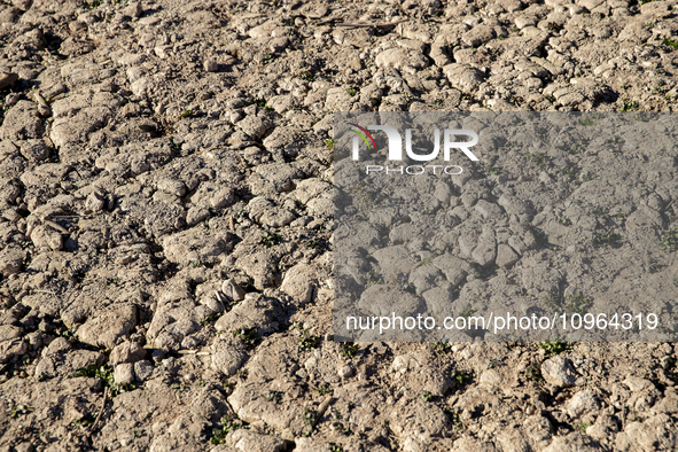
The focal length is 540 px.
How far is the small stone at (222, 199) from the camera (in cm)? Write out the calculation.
Endpoints: (212, 207), (233, 189)
Real size ≈ 17.8 cm
Apparent size = sqrt((233 - 212)^2 + (207 - 189)^2) = 28 px
Distance = focal length * real size / apparent size = 540 * 17.8 / 28 = 343.3 cm
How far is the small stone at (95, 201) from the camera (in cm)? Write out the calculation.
Endpoints: (94, 191), (94, 212)
Real size ≈ 13.9 cm
Apparent size = 212 - 191 = 21 px
Distance = focal length * real size / apparent size = 540 * 13.9 / 21 = 357.4 cm
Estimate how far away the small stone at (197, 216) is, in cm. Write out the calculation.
Endpoints: (186, 214), (210, 214)
Real size ≈ 15.0 cm
Apparent size = 210 - 186 = 24 px
Distance = focal length * real size / apparent size = 540 * 15.0 / 24 = 337.5 cm
